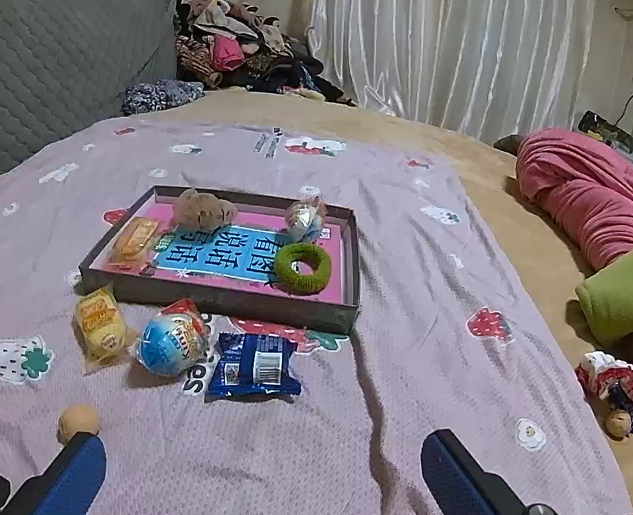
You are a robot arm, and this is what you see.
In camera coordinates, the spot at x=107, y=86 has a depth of 110 cm.
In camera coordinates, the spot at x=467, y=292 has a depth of 48 cm.
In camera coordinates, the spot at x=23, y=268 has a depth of 38 cm.
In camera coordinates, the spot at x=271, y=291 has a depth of 42 cm.
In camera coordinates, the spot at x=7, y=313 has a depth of 31 cm.
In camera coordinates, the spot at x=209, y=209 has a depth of 47 cm.
